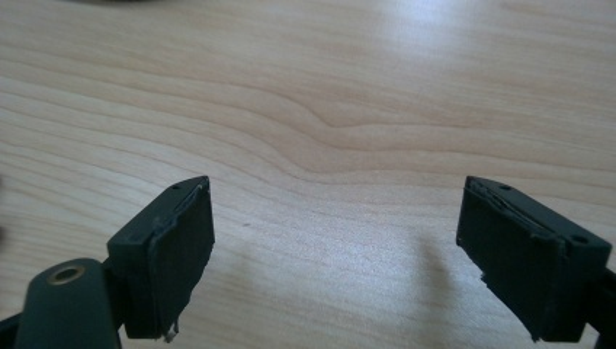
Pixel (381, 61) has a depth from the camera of 0.160 m.
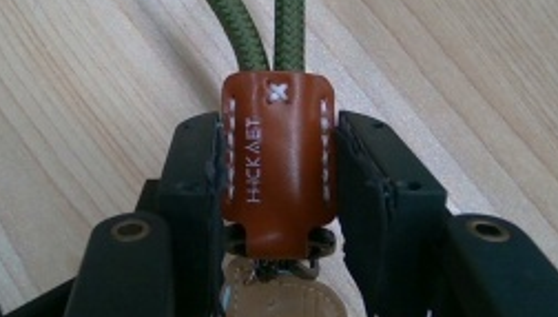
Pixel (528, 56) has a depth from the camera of 0.162 m.
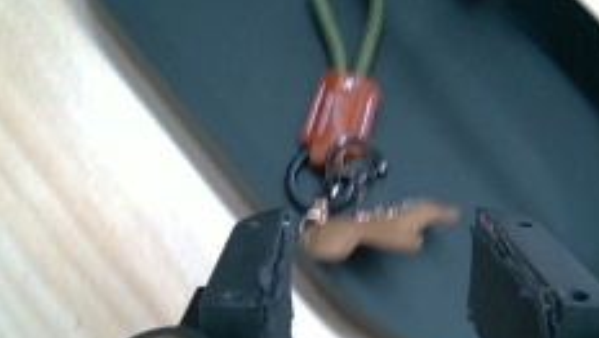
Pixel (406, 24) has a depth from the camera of 0.253 m.
